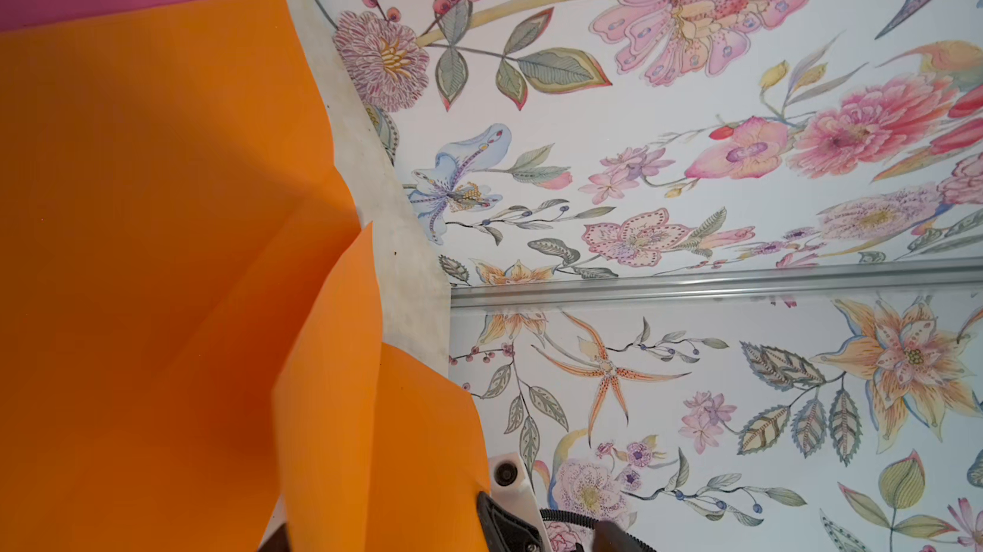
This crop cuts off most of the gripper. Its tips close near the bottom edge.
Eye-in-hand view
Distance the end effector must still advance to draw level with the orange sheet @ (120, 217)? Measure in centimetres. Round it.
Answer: 8 cm
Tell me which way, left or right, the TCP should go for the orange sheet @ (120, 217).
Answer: left
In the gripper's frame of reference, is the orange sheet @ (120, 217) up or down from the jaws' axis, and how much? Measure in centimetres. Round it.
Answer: up 5 cm
